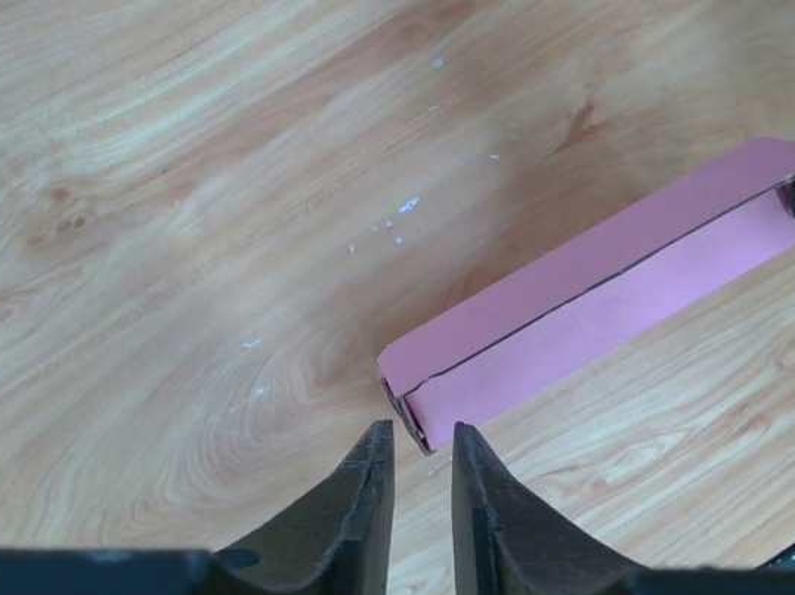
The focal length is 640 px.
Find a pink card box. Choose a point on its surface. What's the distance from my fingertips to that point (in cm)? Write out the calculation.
Where the fingertips would meet: pixel (422, 435), depth: about 14.9 cm
Pink card box: pixel (566, 309), depth: about 16.3 cm
Ahead = object depth - fingertip depth = 16.3 - 14.9 = 1.4 cm
Right of the fingertips: about 3.7 cm
Down from the fingertips: about -3.0 cm
Straight-line distance = sqrt(ahead^2 + right^2 + down^2) = sqrt(1.4^2 + 3.7^2 + (-3.0)^2) = 5.0 cm
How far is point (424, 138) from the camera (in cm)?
24.1
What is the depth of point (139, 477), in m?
0.242
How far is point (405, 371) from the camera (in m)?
0.171
